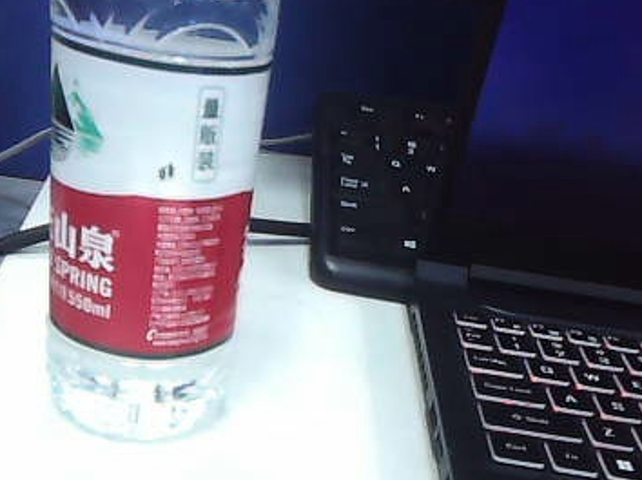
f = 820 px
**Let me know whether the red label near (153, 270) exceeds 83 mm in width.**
No

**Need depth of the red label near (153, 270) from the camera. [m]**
0.241 m from the camera.

